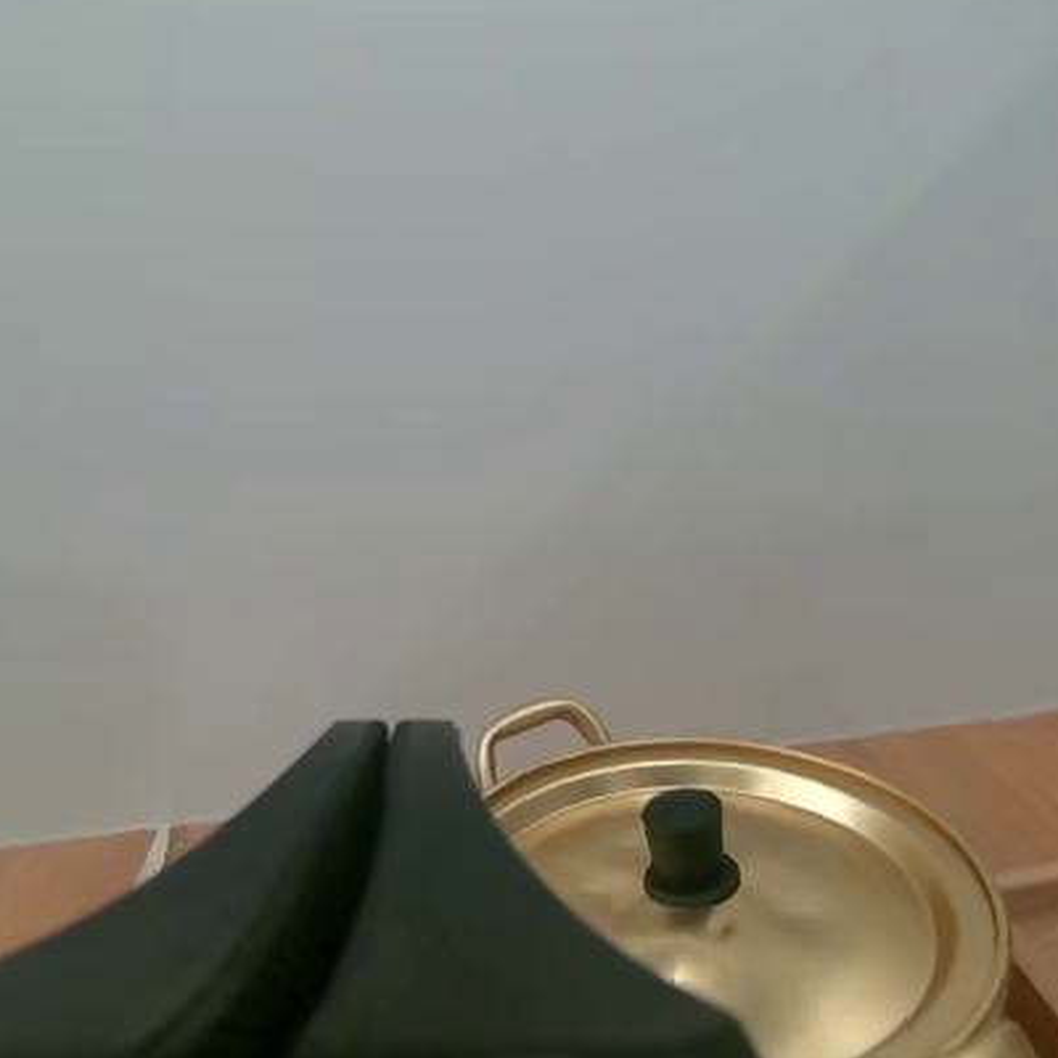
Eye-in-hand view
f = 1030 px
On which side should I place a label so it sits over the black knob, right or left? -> right
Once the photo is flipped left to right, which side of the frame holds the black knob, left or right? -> left
